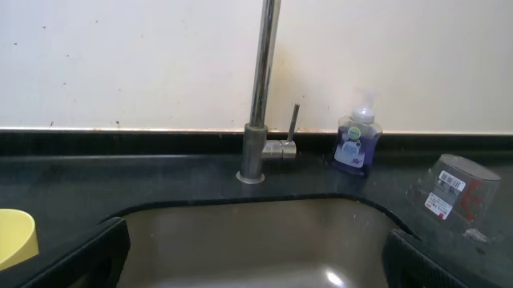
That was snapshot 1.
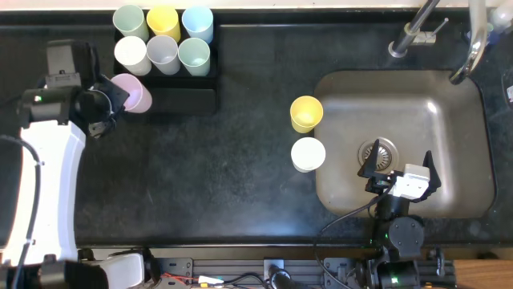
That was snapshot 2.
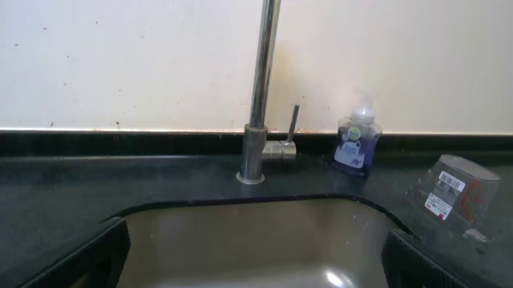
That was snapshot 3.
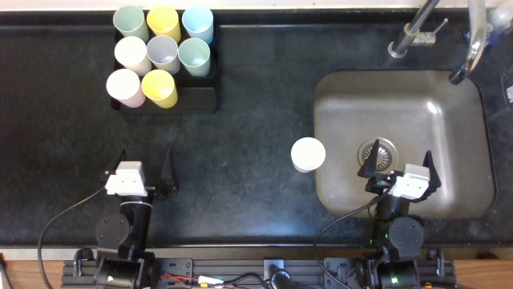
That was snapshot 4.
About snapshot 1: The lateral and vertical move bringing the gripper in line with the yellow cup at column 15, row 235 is twenty-one centimetres to the left and ten centimetres down.
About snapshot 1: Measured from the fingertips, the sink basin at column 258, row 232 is thirty-four centimetres away.
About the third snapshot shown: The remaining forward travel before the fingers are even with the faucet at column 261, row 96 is thirty centimetres.
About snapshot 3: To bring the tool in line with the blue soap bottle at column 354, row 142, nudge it right.
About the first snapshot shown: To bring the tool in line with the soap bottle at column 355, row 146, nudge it right.
